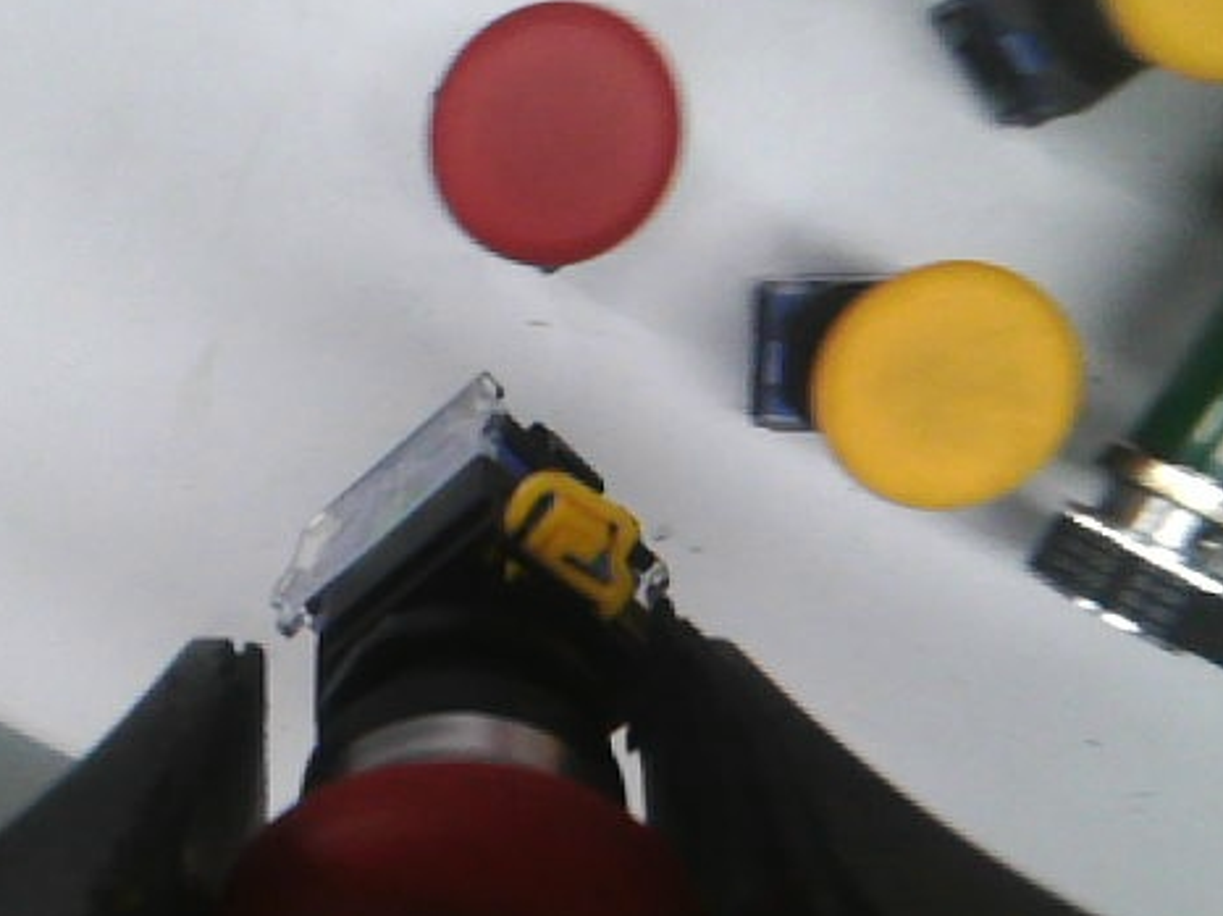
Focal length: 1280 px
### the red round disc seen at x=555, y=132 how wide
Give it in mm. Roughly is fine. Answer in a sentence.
The red round disc seen at x=555, y=132 has a width of 37 millimetres.

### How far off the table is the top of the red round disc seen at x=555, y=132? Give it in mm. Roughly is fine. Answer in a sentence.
The top of the red round disc seen at x=555, y=132 is 76 millimetres above the table.

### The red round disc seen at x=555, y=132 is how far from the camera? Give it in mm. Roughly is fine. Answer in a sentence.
Looking through the camera, the red round disc seen at x=555, y=132 is about 192 millimetres away.

